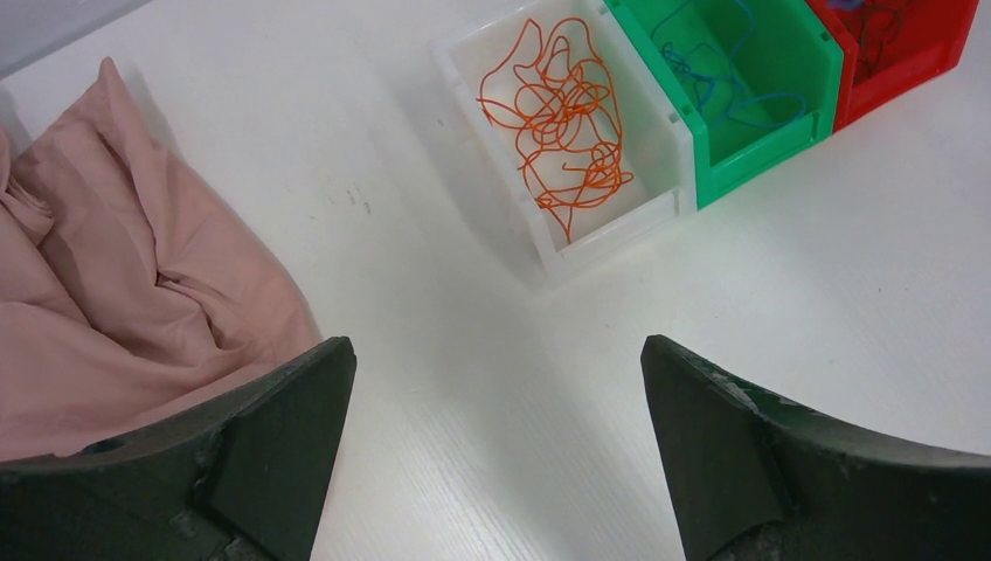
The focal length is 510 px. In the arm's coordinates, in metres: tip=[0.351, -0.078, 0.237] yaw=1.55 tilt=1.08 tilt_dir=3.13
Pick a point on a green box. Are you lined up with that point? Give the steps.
Green box: at (789, 57)
Going straight down, the gripper lands at: (504, 369)
Gap right in the image ≈ 0.208 m
Gap up in the image ≈ 0.216 m
Image right, in the arm's axes = (cos(yaw), sin(yaw)) = (cos(1.55), sin(1.55)) = (0.021, 1.000)
Image up, in the arm's axes = (-sin(yaw), cos(yaw)) = (-1.000, 0.021)
Move = gap right × image right + gap up × image up = 0.208 × (0.021, 1.000) + 0.216 × (-1.000, 0.021) = (-0.212, 0.213) m
Target = tip + move = (0.351, -0.078) + (-0.212, 0.213) = (0.139, 0.135) m
Length of the move = √((-0.212)² + 0.213²) = 0.301 m
Lined up (within 0.02 m)? 0.301 ≥ 0.02, so no
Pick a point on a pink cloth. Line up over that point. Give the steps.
Pink cloth: at (153, 309)
Going straight down, the gripper lands at: (504, 369)
Gap right in the image ≈ -0.241 m
Gap up in the image ≈ 0.042 m
Image right, in the arm's axes = (cos(yaw), sin(yaw)) = (cos(1.55), sin(1.55)) = (0.021, 1.000)
Image up, in the arm's axes = (-sin(yaw), cos(yaw)) = (-1.000, 0.021)
Move = gap right × image right + gap up × image up = -0.241 × (0.021, 1.000) + 0.042 × (-1.000, 0.021) = (-0.047, -0.240) m
Target = tip + move = (0.351, -0.078) + (-0.047, -0.240) = (0.304, -0.318) m
Length of the move = √((-0.047)² + (-0.240)²) = 0.245 m
Lined up before the move (within 0.02 m)? 0.245 ≥ 0.02, so no
